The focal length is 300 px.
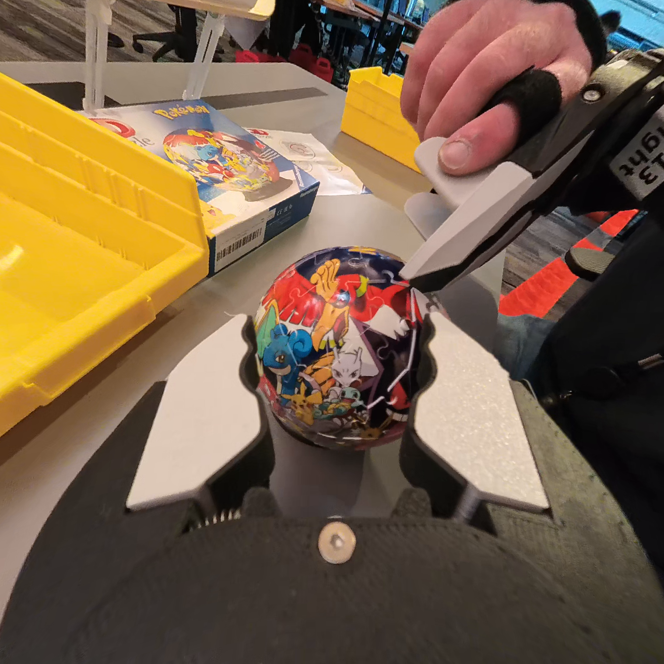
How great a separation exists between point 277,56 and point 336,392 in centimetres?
382.1

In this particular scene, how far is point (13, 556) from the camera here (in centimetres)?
14.8

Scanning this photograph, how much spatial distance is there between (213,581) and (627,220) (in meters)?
2.332

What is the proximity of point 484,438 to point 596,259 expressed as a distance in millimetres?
565

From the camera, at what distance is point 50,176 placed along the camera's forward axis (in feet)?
0.808

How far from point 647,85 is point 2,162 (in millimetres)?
433

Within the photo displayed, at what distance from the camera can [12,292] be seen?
22.4 cm

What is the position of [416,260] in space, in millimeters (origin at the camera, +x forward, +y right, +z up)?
(133, 39, 32)

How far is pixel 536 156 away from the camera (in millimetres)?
121

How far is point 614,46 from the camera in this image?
418.8cm

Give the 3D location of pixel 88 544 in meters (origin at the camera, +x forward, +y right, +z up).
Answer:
(0.053, -0.043, -0.038)

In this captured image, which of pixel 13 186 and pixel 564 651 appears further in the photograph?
pixel 13 186

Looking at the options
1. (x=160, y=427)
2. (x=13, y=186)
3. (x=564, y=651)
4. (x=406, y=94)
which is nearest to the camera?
(x=564, y=651)

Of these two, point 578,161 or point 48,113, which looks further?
point 48,113

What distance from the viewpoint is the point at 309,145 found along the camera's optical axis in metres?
0.565

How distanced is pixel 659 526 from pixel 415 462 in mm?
297

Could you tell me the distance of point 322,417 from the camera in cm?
13.7

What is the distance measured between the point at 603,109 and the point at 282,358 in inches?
6.54

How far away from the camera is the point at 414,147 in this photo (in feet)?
2.050

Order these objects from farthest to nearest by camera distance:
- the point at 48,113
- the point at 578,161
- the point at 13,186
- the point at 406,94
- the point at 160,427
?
the point at 13,186 > the point at 48,113 > the point at 406,94 > the point at 578,161 > the point at 160,427

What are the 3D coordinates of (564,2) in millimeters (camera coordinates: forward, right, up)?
(147, 116, 164)

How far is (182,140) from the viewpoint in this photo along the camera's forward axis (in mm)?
326

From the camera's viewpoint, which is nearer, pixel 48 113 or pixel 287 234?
pixel 48 113
